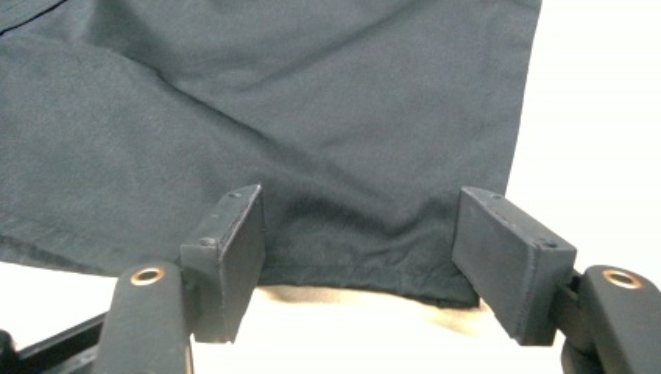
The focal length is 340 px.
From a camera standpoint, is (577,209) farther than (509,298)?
Yes

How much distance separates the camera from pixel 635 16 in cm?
16.6

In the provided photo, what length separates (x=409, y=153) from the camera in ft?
0.435

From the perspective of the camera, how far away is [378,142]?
136mm

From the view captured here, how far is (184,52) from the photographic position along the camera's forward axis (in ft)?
0.524

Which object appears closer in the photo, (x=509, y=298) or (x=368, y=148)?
(x=509, y=298)

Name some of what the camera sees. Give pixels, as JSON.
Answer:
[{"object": "bench", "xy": [600, 117]}]

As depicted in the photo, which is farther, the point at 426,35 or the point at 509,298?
the point at 426,35

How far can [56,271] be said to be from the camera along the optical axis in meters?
0.132

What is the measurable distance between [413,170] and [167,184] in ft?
0.318

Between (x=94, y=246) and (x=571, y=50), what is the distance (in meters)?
0.225

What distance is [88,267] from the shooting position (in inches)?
4.90

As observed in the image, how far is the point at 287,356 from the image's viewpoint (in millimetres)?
127

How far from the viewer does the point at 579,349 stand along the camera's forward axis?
0.064m

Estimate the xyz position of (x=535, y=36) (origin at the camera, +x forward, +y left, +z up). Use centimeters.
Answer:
(16.4, -10.0, 7.3)

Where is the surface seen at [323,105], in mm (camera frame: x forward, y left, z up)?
(144, 3, 34)

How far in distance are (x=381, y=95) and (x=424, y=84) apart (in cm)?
1.9

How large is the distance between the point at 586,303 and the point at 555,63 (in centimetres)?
13.9
